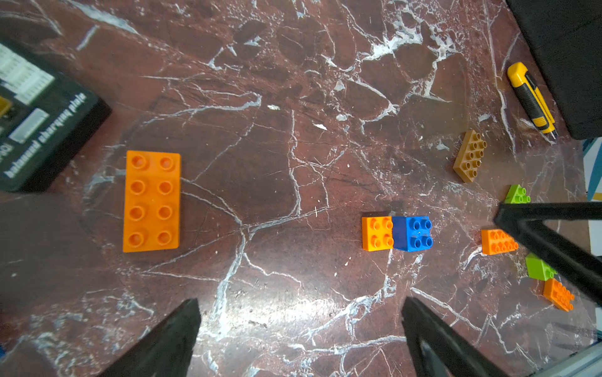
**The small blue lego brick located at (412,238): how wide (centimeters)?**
3.7

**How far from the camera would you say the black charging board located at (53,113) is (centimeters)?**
12.2

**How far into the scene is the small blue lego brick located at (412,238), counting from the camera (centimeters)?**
20.7

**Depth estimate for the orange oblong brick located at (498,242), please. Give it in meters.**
0.297

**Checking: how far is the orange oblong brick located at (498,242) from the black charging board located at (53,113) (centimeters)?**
47.3

